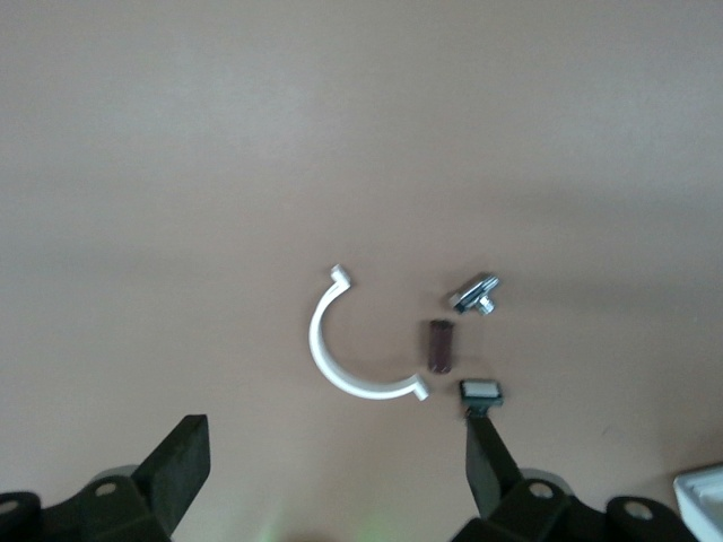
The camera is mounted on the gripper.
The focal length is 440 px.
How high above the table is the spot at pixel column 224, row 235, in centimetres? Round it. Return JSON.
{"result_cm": 0}
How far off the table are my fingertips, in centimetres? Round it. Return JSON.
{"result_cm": 37}
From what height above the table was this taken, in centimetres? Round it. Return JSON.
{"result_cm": 51}
